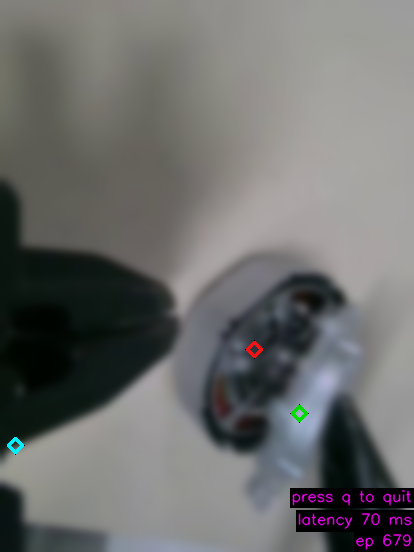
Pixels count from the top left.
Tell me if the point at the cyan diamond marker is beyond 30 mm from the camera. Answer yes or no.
Yes
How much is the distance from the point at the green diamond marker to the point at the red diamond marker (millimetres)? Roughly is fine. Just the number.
30
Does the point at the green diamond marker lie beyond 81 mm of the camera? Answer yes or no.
Yes
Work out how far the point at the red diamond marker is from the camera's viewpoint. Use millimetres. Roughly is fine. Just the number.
136
